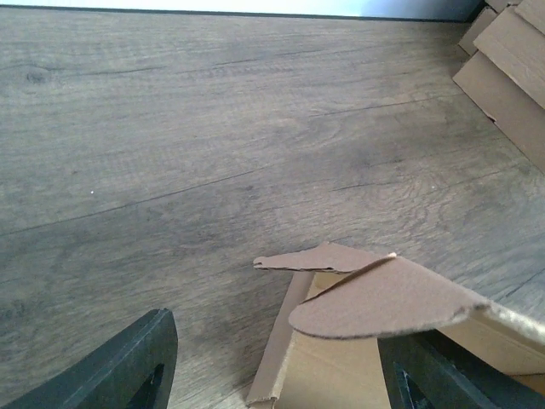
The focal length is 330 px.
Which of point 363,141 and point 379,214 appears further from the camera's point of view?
point 363,141

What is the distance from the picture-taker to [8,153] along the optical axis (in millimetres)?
225

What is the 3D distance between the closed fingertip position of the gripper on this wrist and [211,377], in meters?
0.12

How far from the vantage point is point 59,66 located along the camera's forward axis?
278 mm

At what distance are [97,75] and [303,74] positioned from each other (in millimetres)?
209

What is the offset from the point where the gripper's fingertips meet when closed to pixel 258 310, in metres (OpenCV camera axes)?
(-0.012, 0.033, 0.124)

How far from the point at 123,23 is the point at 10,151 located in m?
0.18

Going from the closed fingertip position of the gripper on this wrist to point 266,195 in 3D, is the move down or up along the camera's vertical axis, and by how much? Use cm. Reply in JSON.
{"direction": "up", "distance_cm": 4.4}

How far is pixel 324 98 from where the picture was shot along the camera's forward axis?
1.192 feet

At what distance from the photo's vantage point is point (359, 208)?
11.57 inches

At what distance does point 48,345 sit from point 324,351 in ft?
0.53

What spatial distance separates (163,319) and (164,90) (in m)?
0.26

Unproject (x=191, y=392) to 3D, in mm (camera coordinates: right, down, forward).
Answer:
(-47, 102, 183)

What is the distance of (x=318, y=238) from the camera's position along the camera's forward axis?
0.26m

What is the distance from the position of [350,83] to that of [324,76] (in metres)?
0.03

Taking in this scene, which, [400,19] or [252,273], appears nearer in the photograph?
[252,273]

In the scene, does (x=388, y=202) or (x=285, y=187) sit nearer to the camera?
(x=285, y=187)

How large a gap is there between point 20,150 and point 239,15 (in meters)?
0.29

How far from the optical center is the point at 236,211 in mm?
254

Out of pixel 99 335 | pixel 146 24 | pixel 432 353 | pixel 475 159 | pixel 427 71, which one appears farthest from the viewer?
pixel 427 71

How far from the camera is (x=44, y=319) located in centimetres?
18.1

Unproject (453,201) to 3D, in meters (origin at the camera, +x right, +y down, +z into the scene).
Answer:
(0.180, -0.006, 0.336)

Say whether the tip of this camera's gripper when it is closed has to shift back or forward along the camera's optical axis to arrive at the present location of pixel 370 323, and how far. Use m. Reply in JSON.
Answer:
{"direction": "back", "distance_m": 0.024}

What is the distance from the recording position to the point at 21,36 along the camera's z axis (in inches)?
11.18

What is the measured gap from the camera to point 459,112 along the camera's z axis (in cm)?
43.5

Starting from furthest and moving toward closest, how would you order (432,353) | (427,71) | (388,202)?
(427,71) → (388,202) → (432,353)

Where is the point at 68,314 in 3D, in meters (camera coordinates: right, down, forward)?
(-0.117, 0.060, 0.186)
